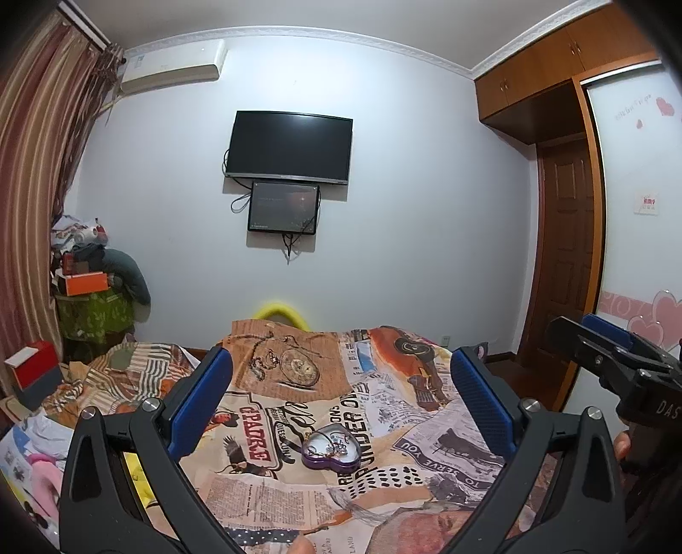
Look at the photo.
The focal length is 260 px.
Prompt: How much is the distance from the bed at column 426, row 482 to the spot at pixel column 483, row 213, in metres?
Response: 1.95 meters.

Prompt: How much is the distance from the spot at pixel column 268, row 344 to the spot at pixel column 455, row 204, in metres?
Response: 1.59 meters.

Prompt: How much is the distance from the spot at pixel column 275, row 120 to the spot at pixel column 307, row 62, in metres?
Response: 0.57 meters.

